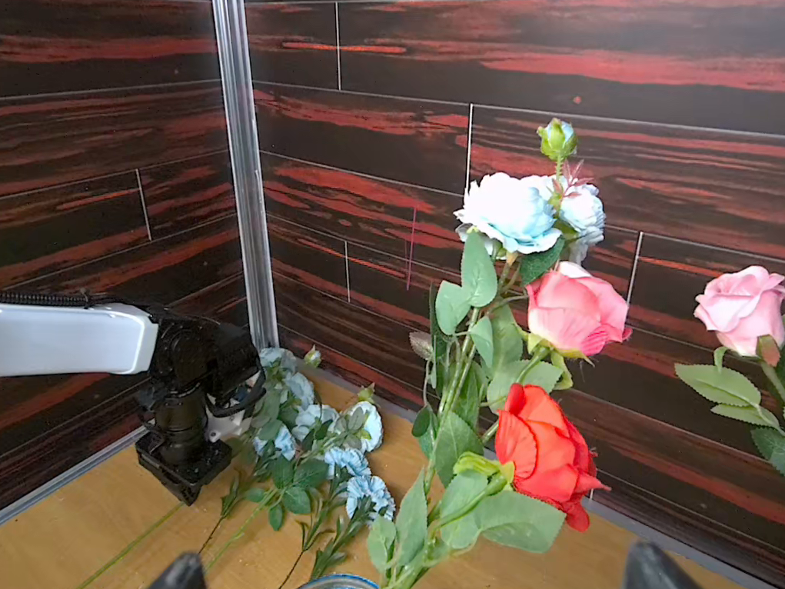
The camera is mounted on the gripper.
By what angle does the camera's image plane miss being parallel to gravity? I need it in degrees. Approx. 27 deg
